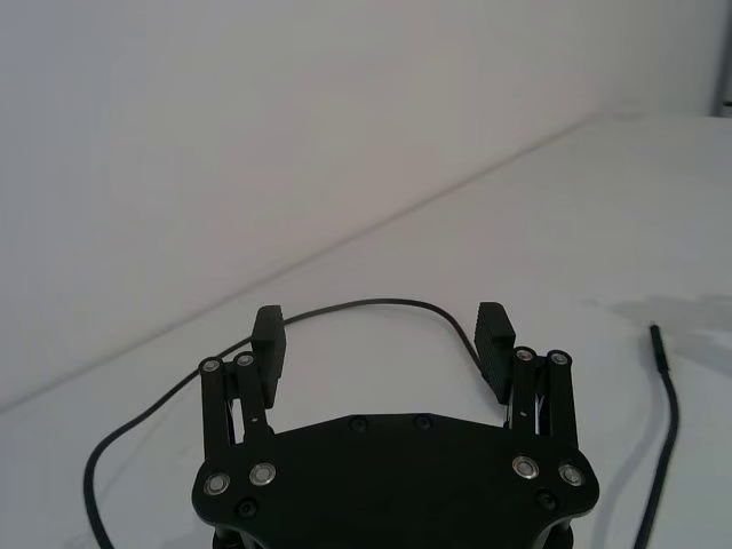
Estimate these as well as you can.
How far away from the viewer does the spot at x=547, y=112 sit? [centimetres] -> 70.2 centimetres.
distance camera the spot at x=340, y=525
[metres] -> 0.090 metres.
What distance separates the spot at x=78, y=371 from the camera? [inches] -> 16.5 inches.
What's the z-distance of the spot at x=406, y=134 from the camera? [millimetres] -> 556 millimetres.
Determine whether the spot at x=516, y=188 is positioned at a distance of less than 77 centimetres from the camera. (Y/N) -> Y.
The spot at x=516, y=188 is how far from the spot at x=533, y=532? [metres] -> 0.531 metres.
